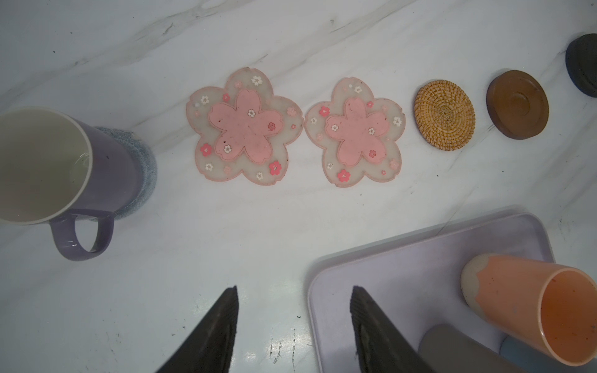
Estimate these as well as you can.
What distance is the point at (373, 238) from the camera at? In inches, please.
about 11.4 in

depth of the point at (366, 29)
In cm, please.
about 32.6 cm

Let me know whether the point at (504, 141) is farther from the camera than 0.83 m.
no

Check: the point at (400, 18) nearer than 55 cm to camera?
yes

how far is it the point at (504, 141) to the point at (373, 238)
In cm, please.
about 27.4 cm

